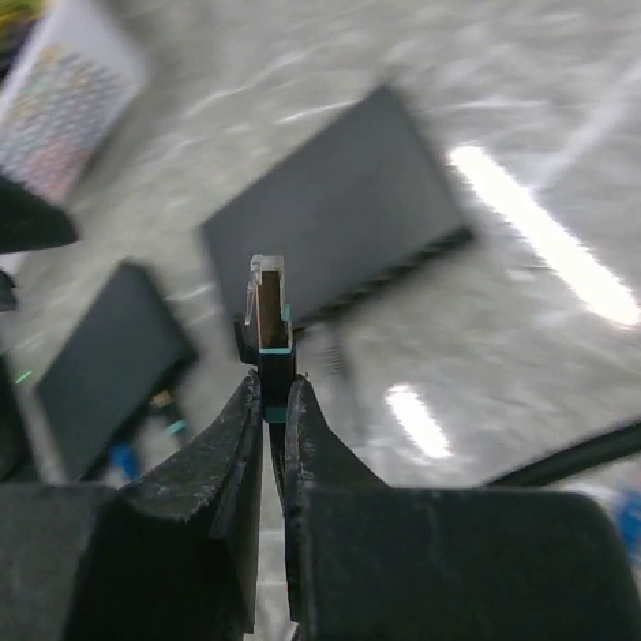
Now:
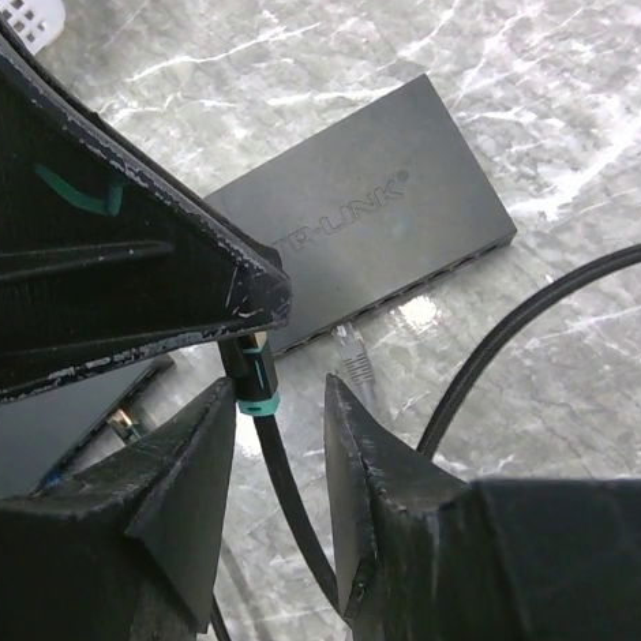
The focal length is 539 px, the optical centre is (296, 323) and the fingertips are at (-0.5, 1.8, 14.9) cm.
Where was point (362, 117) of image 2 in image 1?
[335, 128]
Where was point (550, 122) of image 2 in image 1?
[524, 104]
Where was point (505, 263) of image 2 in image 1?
[470, 257]
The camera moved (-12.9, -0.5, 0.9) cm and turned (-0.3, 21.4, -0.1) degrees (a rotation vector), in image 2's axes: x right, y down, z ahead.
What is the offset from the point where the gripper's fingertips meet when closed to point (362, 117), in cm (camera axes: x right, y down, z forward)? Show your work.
Same point in image 1: (335, 128)
Lens distortion: small
Corrected for the turn = (335, 128) rotated by (0.3, -21.4, 0.1) degrees = (129, 116)
Parallax in x = 129 - 362 = -233 px
Pixels from centre = 129 - 296 = -167 px
Depth = (focal length × move right - pixels from centre × move ahead) / parallax = (539 × (-12.9) - (-167) × 0.9) / (-233) = (-6953.1 - (-150.3)) / (-233) = -6802.8 / (-233) = 29.2 cm
Right of the camera = (x - centre x) × depth / focal length = (362 - 296) × 29.2 / 539 = 3.6 cm
Down from the camera = (y - centre y) × depth / focal length = (117 - 323) × 29.2 / 539 = -11.2 cm
From the fingertips = (right, down, depth) - fingertips = (3.6, -11.2, 29.2) - (-0.5, 1.8, 14.9) = (4.1, -13.0, 14.3) cm
Is that point where the fingertips would close? no
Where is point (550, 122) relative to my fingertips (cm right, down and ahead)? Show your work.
Same point in image 1: (524, 104)
Lens distortion: small
Corrected for the turn = (524, 104) rotated by (0.3, -21.4, 0.1) degrees = (311, 118)
Parallax in x = 311 - 550 = -239 px
Pixels from centre = 311 - 296 = 15 px
Depth = (focal length × move right - pixels from centre × move ahead) / parallax = (539 × (-12.9) - 15 × 0.9) / (-239) = (-6953.1 - 13.5) / (-239) = -6966.6 / (-239) = 29.1 cm
Right of the camera ≈ 13.8 cm
Down from the camera ≈ -11.0 cm
From the fingertips = (right, down, depth) - fingertips = (13.8, -11.0, 29.1) - (-0.5, 1.8, 14.9) = (14.3, -12.8, 14.2) cm
Is that point where the fingertips would close? no
